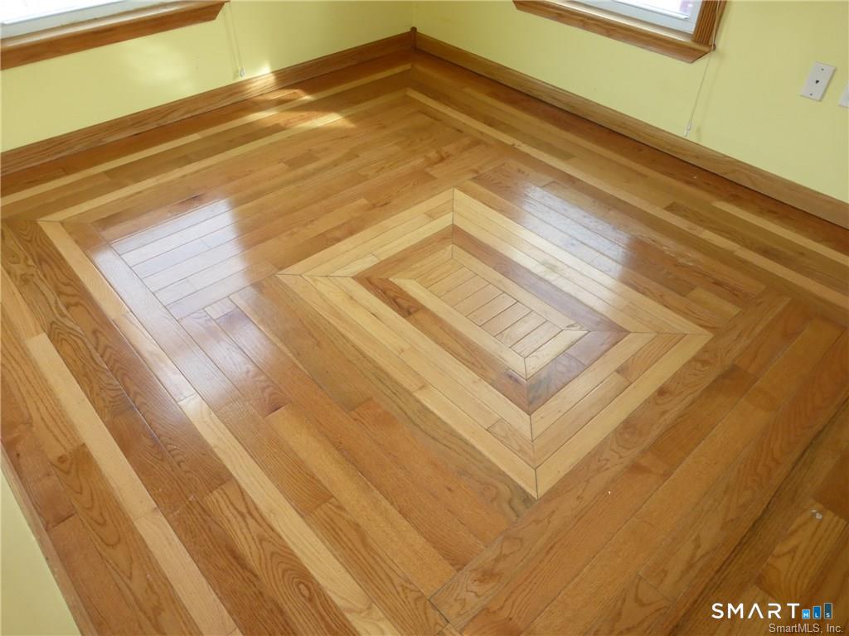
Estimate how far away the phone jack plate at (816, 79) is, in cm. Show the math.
Edge pixels: (825, 63), (810, 99)
Physical span ≈ 13.2 cm
Span in the image = √((825 - 810)² + (99 - 63)²) = 39 px
Focal length ≈ 590 px
Depth = focal length · physical span / span in the image = 590 · 13.2 / 39 = 199.7 cm
